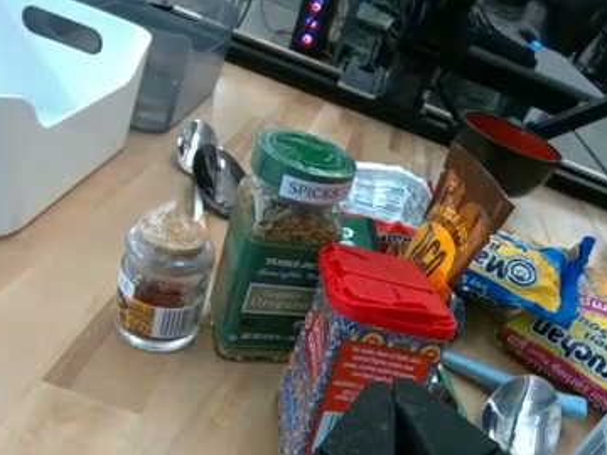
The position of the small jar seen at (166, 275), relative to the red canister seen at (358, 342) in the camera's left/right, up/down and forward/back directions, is 8 centimeters to the left, 3 centimeters up and 5 centimeters forward.
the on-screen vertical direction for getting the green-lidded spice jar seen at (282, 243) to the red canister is down
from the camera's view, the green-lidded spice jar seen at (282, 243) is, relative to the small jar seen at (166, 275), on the right.
